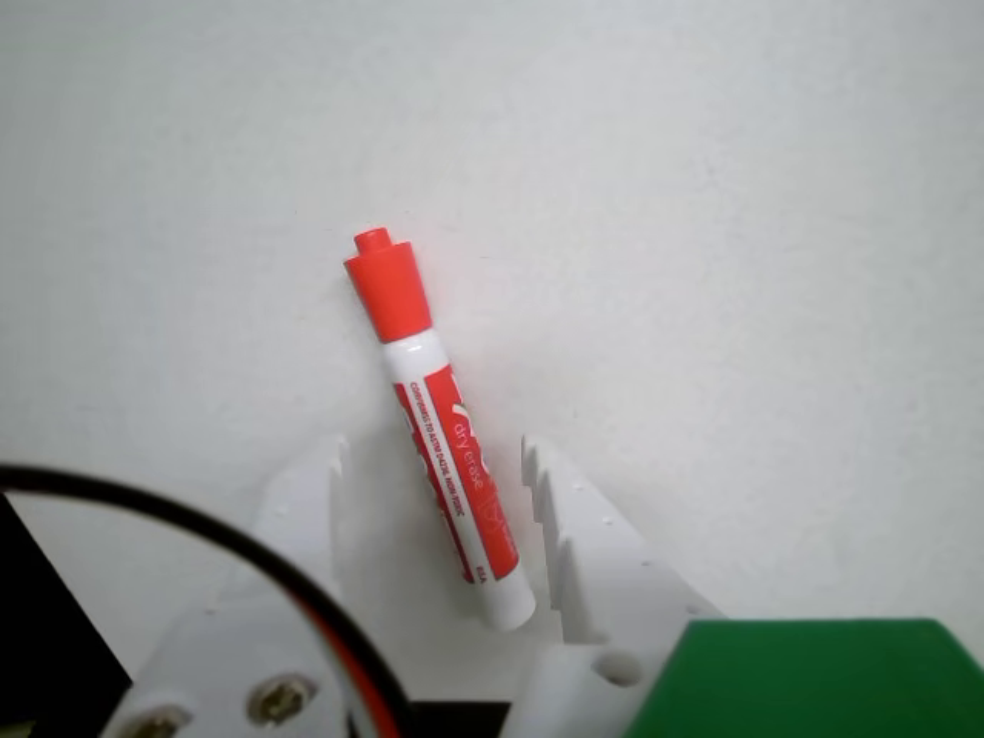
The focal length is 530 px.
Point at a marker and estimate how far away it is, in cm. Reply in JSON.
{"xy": [385, 275], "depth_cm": 13.8}
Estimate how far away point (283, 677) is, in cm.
6.6
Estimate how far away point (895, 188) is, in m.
0.133
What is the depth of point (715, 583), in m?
0.165
